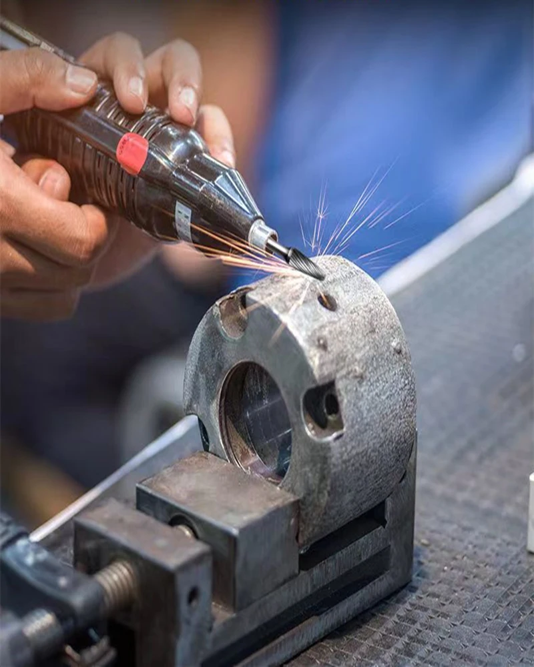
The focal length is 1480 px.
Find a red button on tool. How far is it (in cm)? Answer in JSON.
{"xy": [132, 153], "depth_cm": 63.6}
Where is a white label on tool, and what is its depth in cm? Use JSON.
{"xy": [183, 221], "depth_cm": 62.7}
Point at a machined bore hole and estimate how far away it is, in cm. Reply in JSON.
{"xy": [255, 421], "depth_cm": 58.7}
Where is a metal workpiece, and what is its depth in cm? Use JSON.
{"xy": [308, 391], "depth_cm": 54.3}
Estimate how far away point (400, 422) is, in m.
0.57
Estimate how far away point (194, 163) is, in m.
0.62
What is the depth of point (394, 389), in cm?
56.3
